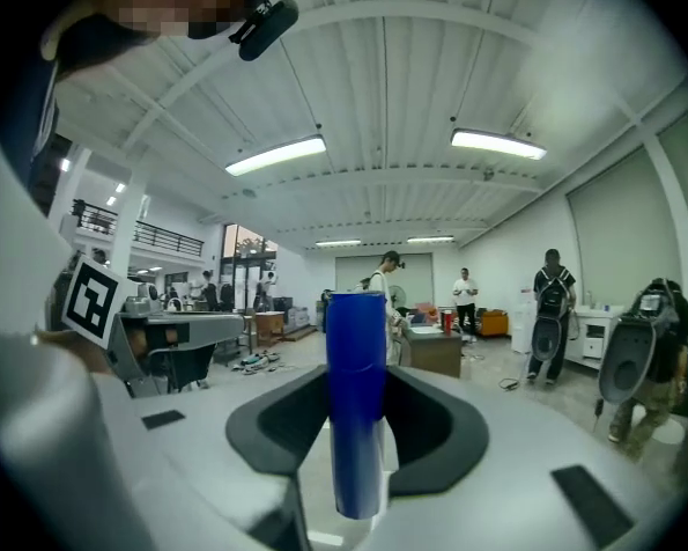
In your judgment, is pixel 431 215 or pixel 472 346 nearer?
pixel 472 346

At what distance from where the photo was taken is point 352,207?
3573 millimetres

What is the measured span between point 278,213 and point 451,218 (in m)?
4.162

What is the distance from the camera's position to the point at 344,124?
157.8 cm

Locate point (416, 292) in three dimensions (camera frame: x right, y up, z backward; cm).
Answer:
(232.3, -53.8, -528.3)

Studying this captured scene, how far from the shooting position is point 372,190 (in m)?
2.920

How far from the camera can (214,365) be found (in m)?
2.447

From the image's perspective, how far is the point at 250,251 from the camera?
521.0cm

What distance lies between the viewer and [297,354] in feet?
11.057

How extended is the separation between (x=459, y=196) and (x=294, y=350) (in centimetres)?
472.1

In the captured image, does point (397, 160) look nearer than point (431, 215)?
Yes

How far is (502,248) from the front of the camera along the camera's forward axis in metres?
3.334

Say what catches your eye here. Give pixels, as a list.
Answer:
- blue bottle (356,397)

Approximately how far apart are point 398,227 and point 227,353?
4.659 metres

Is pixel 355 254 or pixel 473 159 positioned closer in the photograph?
pixel 473 159

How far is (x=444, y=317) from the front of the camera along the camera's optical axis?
1637 mm

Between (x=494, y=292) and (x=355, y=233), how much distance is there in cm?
410.0

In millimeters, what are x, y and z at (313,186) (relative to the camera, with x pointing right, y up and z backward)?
(-469, 1344, -2494)
